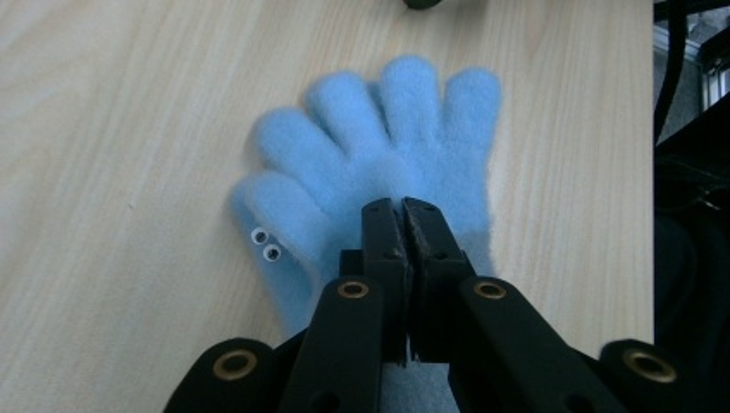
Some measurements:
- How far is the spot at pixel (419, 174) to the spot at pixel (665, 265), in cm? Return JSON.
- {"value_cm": 22.1}
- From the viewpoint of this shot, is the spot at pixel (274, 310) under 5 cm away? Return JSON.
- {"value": false}
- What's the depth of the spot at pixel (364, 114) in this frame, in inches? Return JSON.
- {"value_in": 5.2}
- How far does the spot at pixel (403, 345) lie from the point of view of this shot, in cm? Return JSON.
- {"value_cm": 8.0}
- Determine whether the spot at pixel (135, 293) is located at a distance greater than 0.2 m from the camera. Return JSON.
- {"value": false}
